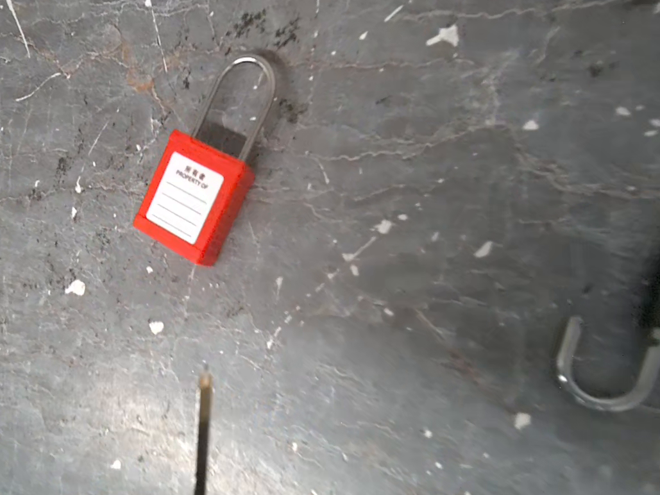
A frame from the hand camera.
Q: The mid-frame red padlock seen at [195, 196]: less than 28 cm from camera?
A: Yep.
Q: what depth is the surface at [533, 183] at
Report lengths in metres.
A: About 0.196 m.
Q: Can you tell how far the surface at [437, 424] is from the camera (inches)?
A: About 7.4 in.
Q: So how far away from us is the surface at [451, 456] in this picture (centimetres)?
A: About 18.7 cm.
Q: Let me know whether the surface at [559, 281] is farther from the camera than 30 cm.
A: Nope.
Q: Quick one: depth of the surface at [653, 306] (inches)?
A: About 7.2 in.
